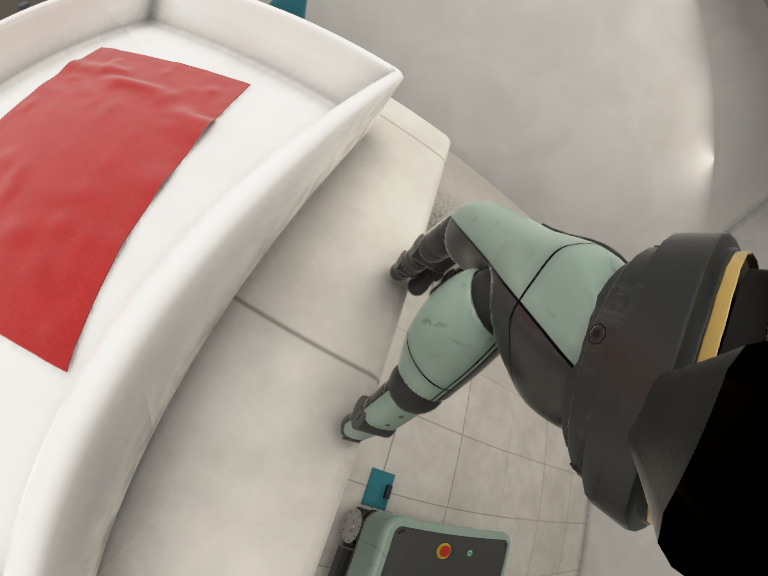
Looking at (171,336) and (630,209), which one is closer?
(171,336)

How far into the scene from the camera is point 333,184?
0.241 metres

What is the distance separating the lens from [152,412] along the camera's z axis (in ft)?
0.295

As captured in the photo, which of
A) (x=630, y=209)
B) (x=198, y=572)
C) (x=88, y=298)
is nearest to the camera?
(x=198, y=572)

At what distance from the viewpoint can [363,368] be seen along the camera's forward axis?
17.8cm

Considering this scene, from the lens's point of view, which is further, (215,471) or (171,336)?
(215,471)

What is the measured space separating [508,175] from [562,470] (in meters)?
1.652

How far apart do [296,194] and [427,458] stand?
3.555 ft

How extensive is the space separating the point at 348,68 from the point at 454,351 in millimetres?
286

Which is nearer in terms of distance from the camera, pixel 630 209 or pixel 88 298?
pixel 88 298

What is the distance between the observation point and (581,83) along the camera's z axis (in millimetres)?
1053

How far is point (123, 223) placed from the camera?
0.412 ft

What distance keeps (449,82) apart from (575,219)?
1.069 m

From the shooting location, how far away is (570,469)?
1334mm

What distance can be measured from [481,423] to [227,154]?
1.311m

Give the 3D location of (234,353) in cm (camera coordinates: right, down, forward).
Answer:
(-7.6, 3.3, 14.4)

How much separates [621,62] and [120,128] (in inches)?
69.50

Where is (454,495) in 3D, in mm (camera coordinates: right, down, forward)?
(262, 770, 965)

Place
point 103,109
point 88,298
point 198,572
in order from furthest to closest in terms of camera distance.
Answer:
point 103,109
point 88,298
point 198,572

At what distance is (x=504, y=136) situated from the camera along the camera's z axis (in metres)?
1.403

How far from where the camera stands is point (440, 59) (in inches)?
47.27

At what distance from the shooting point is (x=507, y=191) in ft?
5.355

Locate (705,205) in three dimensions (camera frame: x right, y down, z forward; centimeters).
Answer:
(197.6, -50.7, 114.2)
